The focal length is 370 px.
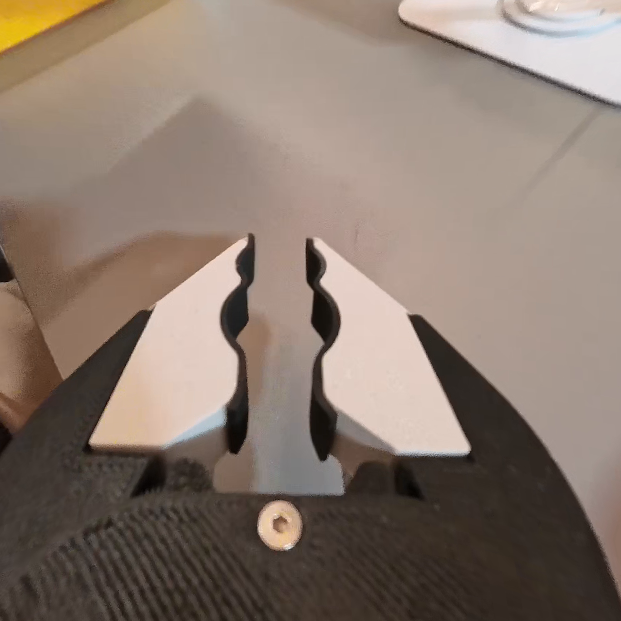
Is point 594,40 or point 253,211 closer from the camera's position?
point 253,211

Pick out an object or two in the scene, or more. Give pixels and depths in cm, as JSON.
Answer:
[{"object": "table", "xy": [318, 138], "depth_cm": 25.7}]

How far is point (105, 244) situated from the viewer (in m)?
0.227

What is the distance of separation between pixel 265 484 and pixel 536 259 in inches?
7.10

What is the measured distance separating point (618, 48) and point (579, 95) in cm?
6.0

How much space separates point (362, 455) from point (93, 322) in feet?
0.622

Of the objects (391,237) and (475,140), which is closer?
(391,237)

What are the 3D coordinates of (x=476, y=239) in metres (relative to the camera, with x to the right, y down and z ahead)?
(0.094, -0.042, 0.214)

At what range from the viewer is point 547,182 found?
22.8 centimetres

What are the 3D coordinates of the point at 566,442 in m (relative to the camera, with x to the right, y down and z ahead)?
(0.106, 0.054, 0.170)

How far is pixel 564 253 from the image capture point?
0.208 m

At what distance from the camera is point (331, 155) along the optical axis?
0.249 metres

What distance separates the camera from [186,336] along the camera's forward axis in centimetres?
8.5

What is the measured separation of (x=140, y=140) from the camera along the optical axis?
26.9 cm

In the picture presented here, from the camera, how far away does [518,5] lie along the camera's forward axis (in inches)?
11.72

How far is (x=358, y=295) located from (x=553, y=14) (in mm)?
345

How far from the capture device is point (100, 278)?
0.217 metres
